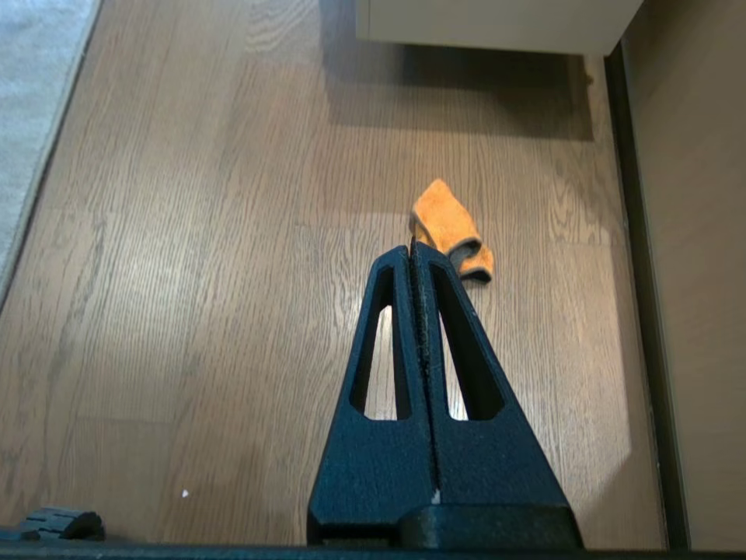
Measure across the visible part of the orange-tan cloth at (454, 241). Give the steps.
Actual span ≈ 15.7 cm
Endpoints: (420, 196), (485, 281)
Span in the image = √((485 - 420)² + (281 - 196)²) = 107 px
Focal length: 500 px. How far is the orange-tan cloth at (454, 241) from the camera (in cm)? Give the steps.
Depth = focal length · actual span / span in the image = 500 · 15.7 / 107 = 73.4 cm
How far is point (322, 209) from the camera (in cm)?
76.1
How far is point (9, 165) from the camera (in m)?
0.768
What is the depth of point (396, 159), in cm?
79.6
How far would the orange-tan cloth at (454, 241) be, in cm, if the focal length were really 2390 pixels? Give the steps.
Depth = focal length · actual span / span in the image = 2390 · 15.7 / 107 = 350.7 cm
